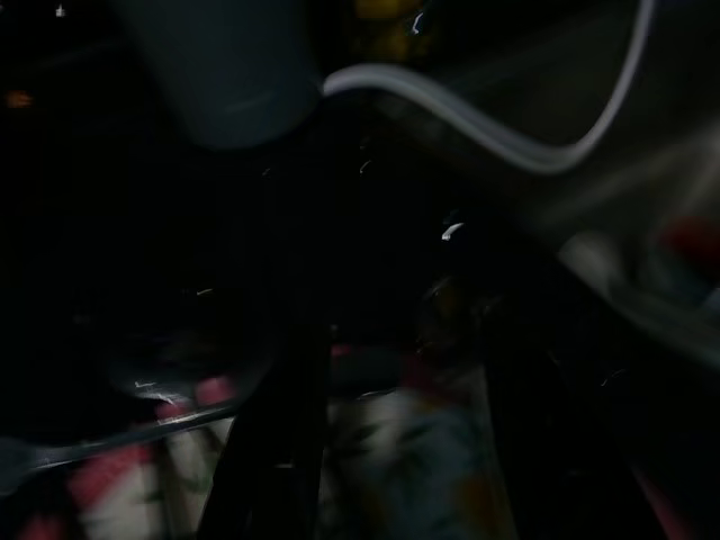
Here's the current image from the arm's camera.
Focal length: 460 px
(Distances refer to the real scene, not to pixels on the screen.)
The spot at pixel [333, 432] lies at a distance from the spot at pixel [191, 473] of about 53 mm.
Of the spot at pixel [306, 108] and the spot at pixel [187, 462], the lower depth value goes to the spot at pixel [187, 462].
Along the camera's viewing axis, the spot at pixel [430, 465] is 154 mm out.
Measured in 3D, the distance from the spot at pixel [306, 108] to the spot at pixel [404, 515] is 269 mm.
The distance between the lens and the spot at pixel [404, 515] is 145 mm.
The actual distance between the spot at pixel [430, 465] and the spot at pixel [187, 462] is close to 87 mm.
The image puts the spot at pixel [191, 473] at a depth of 163 mm.
As far as I can tell, the spot at pixel [356, 518] is 146 mm from the camera.
